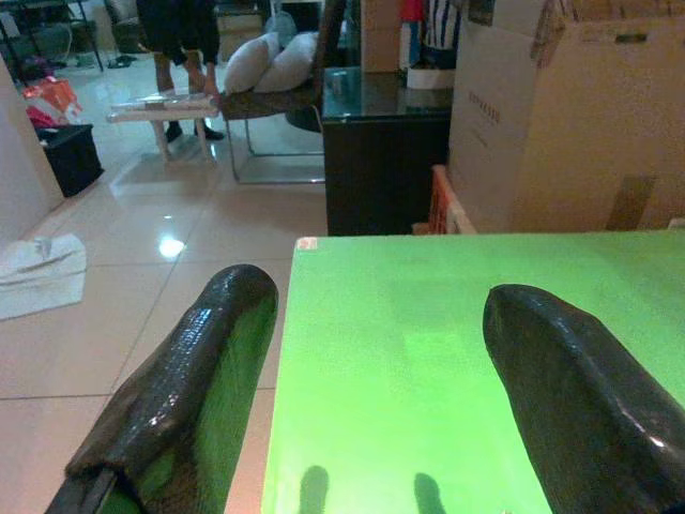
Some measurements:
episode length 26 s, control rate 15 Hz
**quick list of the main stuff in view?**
table, gripper fingers, cardboard box, chair, pillows, small stool, cloth, person's legs

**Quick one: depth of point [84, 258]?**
It's roughly 136.8 centimeters from the lens.

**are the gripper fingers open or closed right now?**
open

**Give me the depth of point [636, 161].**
Close to 53.4 centimeters.

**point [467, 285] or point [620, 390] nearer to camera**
Point [620, 390] is closer to the camera.

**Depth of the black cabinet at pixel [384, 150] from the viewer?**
I'd say 89.7 centimeters.

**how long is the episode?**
The episode is 26 s long.

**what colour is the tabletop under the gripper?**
The tabletop is bright green.

